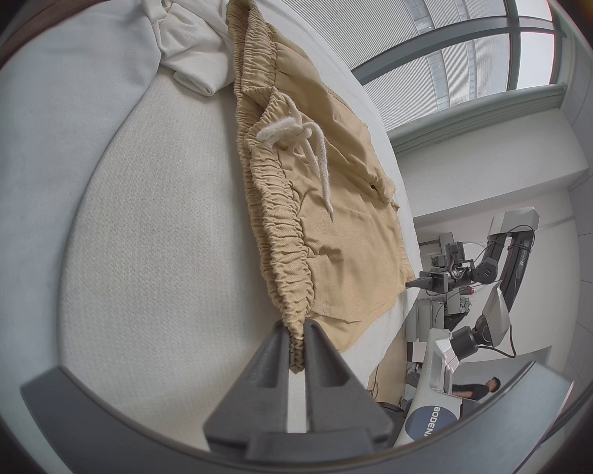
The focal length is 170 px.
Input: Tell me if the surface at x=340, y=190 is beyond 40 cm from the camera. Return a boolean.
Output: false
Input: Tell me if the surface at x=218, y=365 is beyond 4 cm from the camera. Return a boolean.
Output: true
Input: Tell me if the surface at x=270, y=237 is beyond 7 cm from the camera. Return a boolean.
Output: true
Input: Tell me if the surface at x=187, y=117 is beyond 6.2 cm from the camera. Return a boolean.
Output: true
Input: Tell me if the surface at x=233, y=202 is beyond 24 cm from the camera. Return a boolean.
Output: false
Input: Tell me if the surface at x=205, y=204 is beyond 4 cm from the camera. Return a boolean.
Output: true
